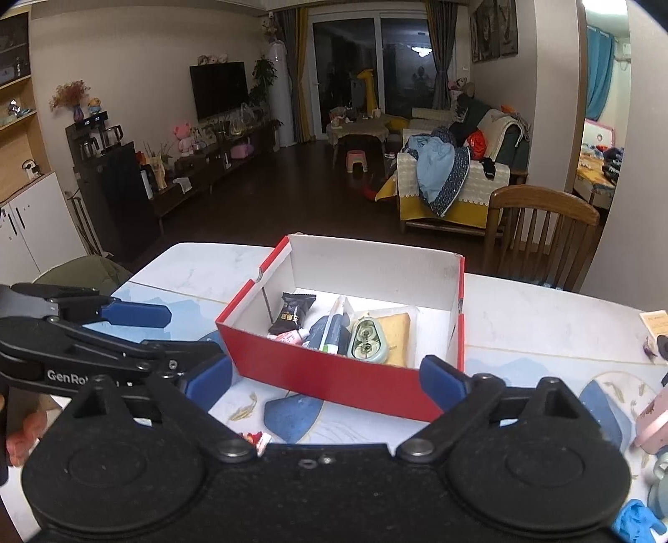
Depth reading at pixel (x=196, y=385)? (Unit: metres)
~0.10 m

Estimate how far from the lens pixel (x=161, y=208) is. (Unit: metres)
~2.46 m

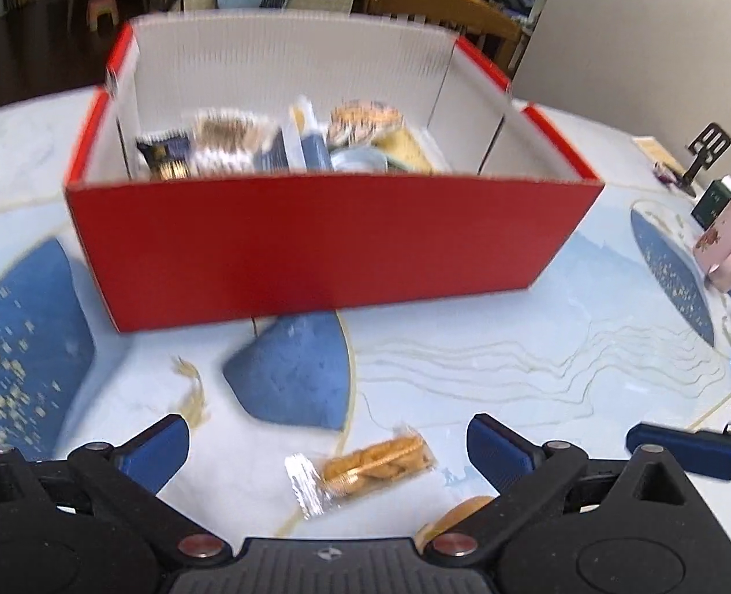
Depth reading at pixel (x=574, y=82)? (Unit: metres)
~0.87 m

Estimate how far from the lens pixel (x=507, y=219) is. (Unit: metres)
~0.22 m

